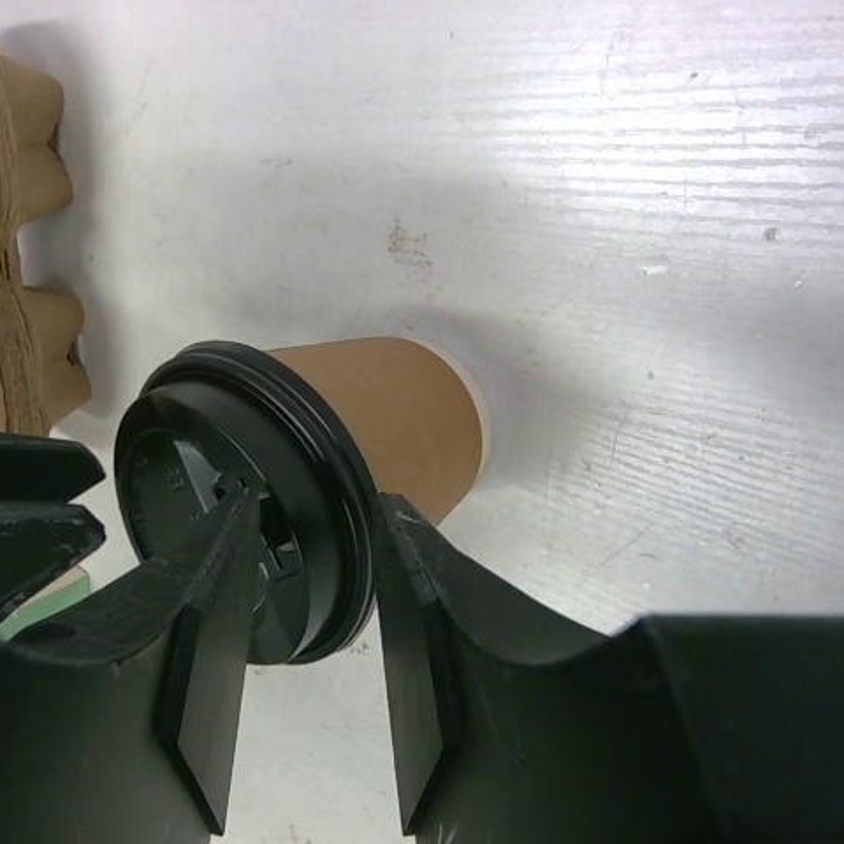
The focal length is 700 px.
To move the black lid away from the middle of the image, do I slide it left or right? left
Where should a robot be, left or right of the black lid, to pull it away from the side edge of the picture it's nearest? right
